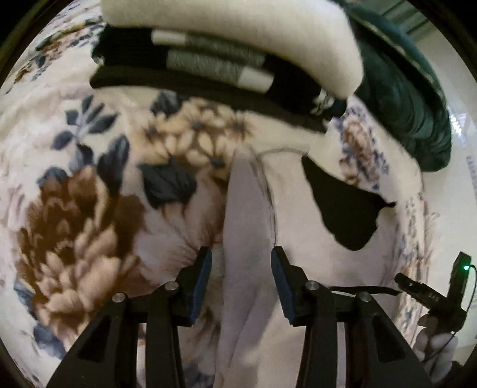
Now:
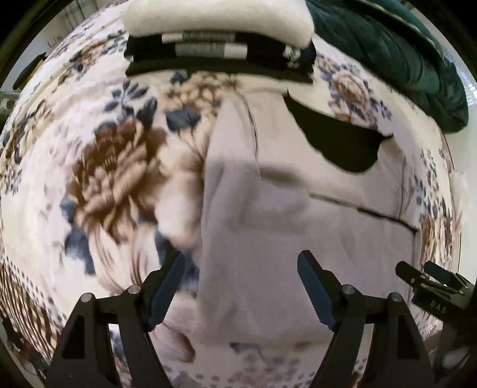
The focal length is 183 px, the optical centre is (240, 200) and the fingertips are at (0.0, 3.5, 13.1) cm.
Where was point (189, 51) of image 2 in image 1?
[188, 64]
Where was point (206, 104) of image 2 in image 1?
[203, 161]
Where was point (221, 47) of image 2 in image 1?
[237, 70]
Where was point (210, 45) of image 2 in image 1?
[221, 63]
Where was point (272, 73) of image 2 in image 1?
[288, 117]
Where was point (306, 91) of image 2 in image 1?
[320, 145]
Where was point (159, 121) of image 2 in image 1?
[132, 183]
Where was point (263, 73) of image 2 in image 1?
[276, 114]
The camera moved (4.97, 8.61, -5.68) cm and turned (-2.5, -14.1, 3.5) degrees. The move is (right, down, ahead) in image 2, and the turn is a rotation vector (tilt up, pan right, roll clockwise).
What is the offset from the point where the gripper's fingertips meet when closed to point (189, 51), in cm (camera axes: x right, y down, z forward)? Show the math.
Same point in image 1: (188, 64)
Lens distortion: too large to triangulate
Depth by eye ≈ 18.9 cm
Right of the camera ≈ -7.4 cm
Down from the camera ≈ -21.4 cm
From the fingertips = (right, down, depth) − fingertips = (-7.4, -21.4, 18.9) − (0.0, 3.5, 13.1) = (-7.4, -24.9, 5.8) cm
Between the fingers? no
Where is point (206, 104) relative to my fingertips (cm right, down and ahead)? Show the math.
Same point in image 1: (203, 161)
Lens distortion: too large to triangulate
Depth by eye ≈ 21.3 cm
Right of the camera ≈ -4.5 cm
Down from the camera ≈ -12.5 cm
From the fingertips = (right, down, depth) − fingertips = (-4.5, -12.5, 21.3) − (0.0, 3.5, 13.1) = (-4.5, -16.0, 8.2) cm
Between the fingers? no
